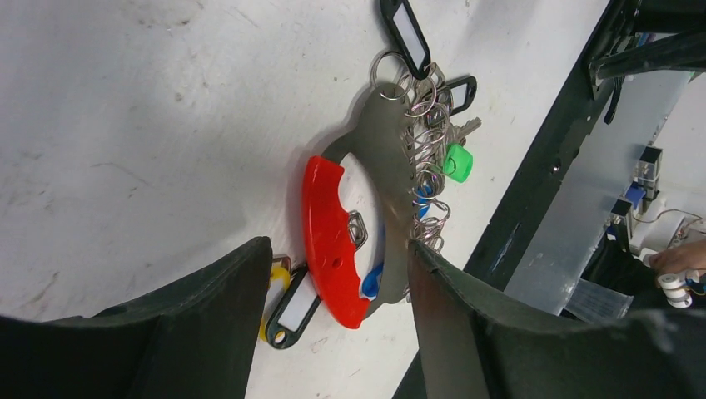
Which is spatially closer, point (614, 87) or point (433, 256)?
point (433, 256)

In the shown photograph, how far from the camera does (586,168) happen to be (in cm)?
47.8

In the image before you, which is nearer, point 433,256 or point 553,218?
point 433,256

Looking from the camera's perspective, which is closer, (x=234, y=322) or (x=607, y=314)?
(x=234, y=322)

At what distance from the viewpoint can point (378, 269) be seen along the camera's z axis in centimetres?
23.8

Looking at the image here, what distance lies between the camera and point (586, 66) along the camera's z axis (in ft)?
1.110

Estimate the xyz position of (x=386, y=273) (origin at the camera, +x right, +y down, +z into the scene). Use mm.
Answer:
(23, 44, 231)

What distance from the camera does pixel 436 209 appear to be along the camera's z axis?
0.262 meters

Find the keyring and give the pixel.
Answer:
(329, 225)

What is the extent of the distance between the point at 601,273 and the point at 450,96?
0.968 m

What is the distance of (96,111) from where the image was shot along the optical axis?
109 mm

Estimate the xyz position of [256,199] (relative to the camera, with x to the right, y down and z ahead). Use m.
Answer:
(-0.042, -0.002, 0.158)

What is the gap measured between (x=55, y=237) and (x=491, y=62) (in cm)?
25.0

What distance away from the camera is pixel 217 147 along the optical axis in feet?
0.454

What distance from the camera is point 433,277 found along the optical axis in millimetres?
101

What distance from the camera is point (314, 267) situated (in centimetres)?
17.9

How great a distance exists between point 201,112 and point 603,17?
38.0 centimetres

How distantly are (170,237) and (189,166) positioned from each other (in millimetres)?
29
